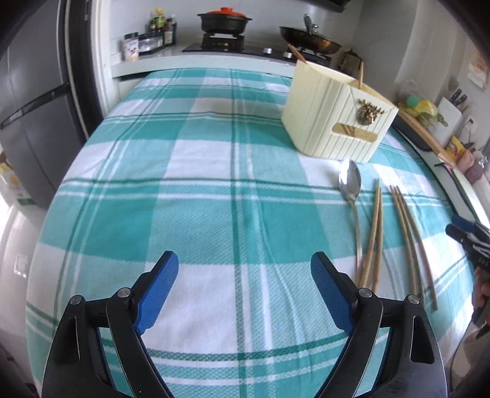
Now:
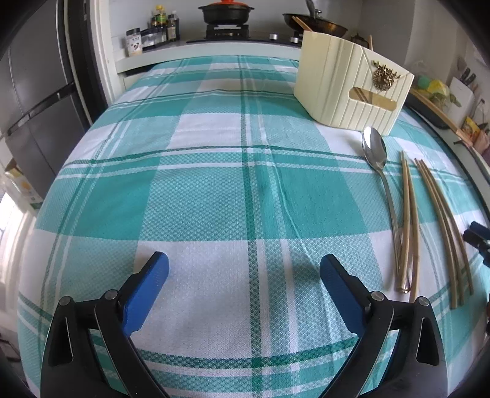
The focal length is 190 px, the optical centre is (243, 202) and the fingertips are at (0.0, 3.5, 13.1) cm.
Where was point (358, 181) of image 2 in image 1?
[330, 213]
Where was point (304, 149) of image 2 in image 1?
[285, 182]
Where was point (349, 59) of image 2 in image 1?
[335, 98]
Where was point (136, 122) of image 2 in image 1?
[134, 143]
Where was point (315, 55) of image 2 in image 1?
[304, 90]
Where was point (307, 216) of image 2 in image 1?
[282, 245]
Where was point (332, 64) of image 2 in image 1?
[319, 102]
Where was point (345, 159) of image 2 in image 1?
[321, 191]
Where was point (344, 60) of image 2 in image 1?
[330, 98]
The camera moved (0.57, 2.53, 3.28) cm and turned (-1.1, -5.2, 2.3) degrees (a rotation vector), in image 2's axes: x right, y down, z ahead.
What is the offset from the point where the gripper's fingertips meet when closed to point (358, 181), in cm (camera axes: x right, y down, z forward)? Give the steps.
Match in image 1: (330, 213)
Lens distortion: too large to triangulate
Depth ~ 16.7 cm
Right of the camera ~ 11.7 cm
Down from the camera ~ -2.1 cm
Offset = (right, down, depth) - fingertips = (11.7, -2.1, 16.7) - (0.0, 3.5, 13.1) = (11.7, -5.6, 3.6) cm
Between the fingers? no
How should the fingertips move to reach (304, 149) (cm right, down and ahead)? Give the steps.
Match in image 1: (285, 182)
Lens distortion: too large to triangulate
Depth ~ 18.9 cm
Right of the camera ~ 6.5 cm
Down from the camera ~ -5.7 cm
Offset = (right, down, depth) - fingertips = (6.5, -5.7, 18.9) - (0.0, 3.5, 13.1) = (6.5, -9.2, 5.8) cm
Between the fingers? no
